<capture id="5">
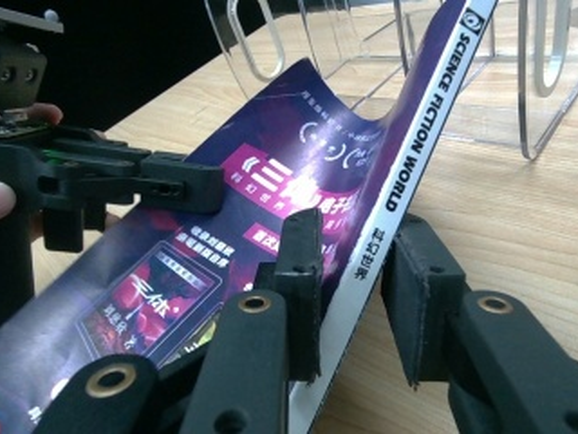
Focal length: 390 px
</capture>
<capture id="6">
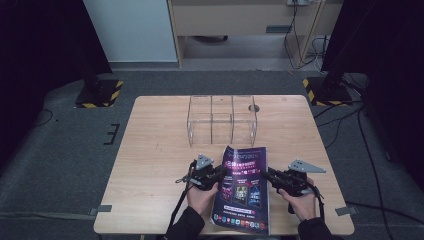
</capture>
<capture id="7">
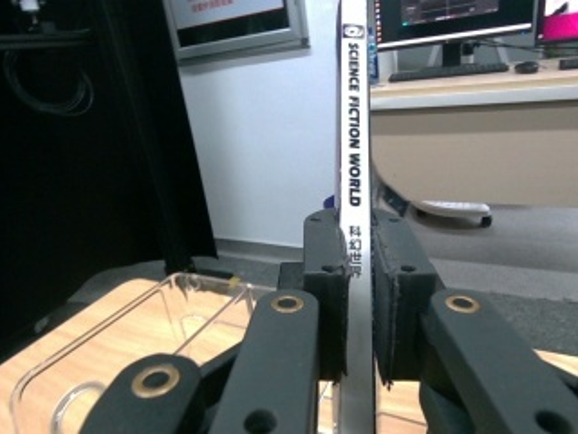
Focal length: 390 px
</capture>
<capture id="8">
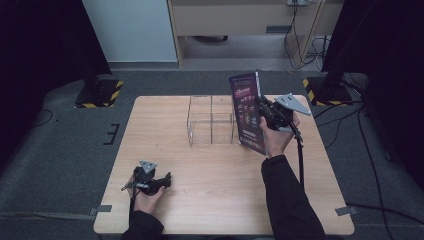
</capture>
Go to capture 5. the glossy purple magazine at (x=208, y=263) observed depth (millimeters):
189
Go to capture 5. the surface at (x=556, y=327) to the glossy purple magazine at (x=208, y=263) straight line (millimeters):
152
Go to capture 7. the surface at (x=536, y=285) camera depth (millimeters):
1388
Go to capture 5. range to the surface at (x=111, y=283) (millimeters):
190
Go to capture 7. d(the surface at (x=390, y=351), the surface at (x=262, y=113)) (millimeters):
1624
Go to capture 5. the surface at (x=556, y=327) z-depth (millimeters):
148
